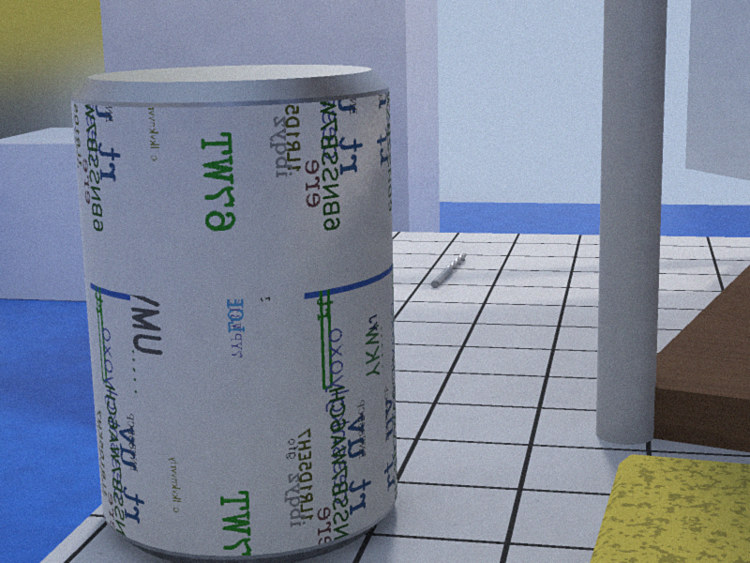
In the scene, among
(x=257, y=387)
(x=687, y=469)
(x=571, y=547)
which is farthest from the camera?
(x=571, y=547)

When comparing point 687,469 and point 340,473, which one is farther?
point 340,473

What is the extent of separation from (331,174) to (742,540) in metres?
0.114

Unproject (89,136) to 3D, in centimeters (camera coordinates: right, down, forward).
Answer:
(-6.2, -3.2, 26.8)

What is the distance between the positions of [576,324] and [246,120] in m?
0.257

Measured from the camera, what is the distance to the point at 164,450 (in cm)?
27.2

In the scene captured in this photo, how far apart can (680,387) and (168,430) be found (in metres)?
0.156

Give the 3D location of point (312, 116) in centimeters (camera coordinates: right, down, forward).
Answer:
(-1.3, -3.5, 25.9)

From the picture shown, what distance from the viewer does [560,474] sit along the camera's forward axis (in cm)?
33.1

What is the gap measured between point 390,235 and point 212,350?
5.3 cm

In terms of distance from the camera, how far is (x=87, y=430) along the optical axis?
7.696 ft

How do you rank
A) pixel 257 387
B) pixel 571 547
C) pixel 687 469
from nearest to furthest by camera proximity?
1. pixel 687 469
2. pixel 257 387
3. pixel 571 547

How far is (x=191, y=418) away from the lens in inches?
10.57

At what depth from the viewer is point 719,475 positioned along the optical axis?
0.768ft

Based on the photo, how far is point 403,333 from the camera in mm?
474

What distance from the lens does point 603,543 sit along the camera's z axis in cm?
20.7

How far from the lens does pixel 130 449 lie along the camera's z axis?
27.8 cm

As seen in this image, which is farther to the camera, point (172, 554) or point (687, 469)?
point (172, 554)

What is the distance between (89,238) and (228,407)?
0.165 ft

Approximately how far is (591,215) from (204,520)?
14.257 ft

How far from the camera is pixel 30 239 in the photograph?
3358 millimetres

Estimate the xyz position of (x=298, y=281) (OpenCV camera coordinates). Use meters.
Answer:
(-0.016, 0.000, 0.264)
